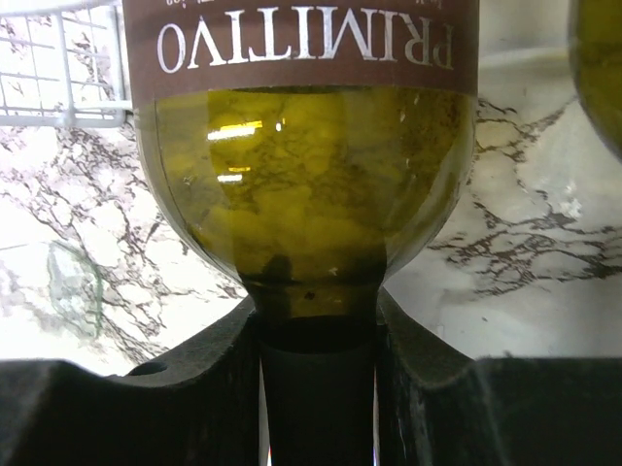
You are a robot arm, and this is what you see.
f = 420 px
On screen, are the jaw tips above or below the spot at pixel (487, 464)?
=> Above.
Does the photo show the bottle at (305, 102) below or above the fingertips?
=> Above.
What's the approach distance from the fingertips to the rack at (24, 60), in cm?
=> 14.3 cm.
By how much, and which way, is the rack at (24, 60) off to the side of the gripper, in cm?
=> 17.0 cm to the left.
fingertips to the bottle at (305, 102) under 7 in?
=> Yes.
